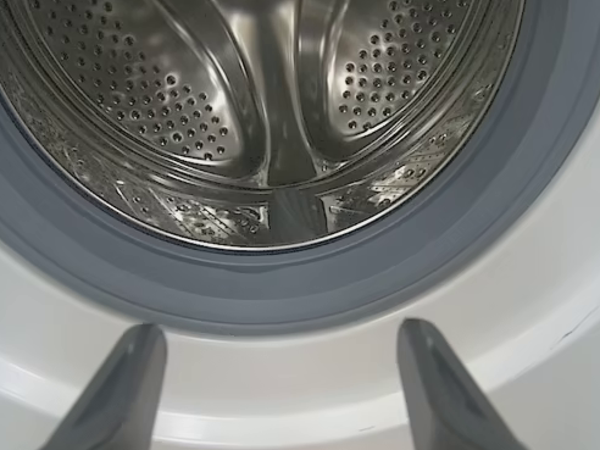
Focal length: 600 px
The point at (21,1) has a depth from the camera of 532 millimetres.
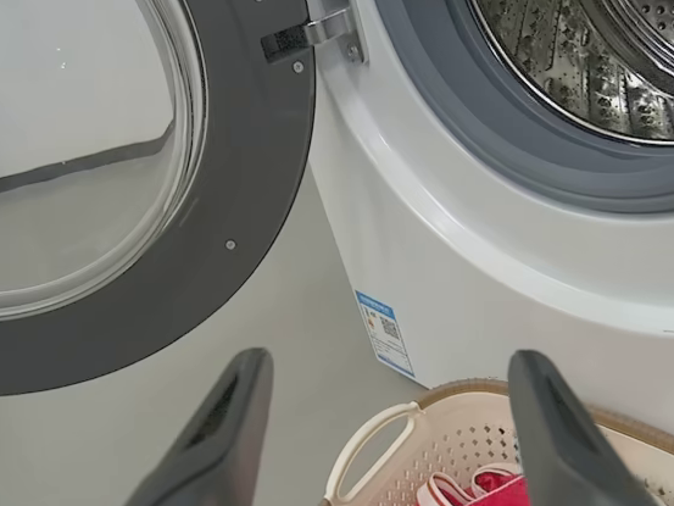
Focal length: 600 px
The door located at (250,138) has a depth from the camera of 484 millimetres.
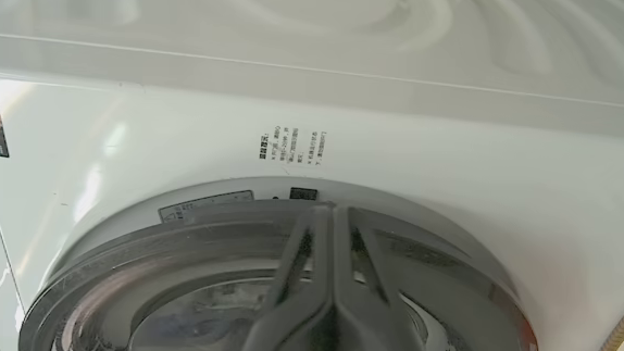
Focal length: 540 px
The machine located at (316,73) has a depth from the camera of 413 millimetres.
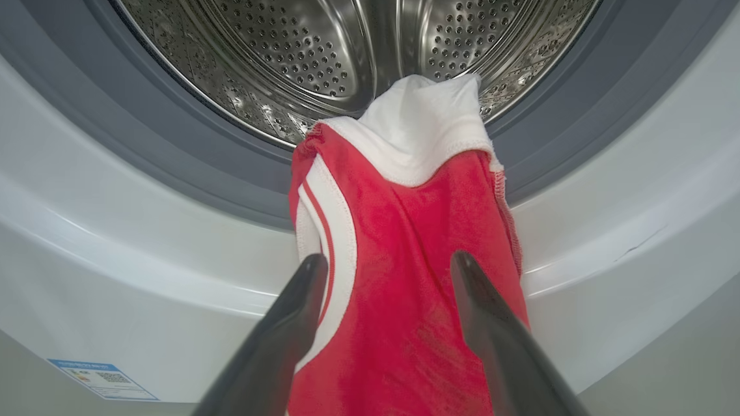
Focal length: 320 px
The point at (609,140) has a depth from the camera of 162 millimetres.
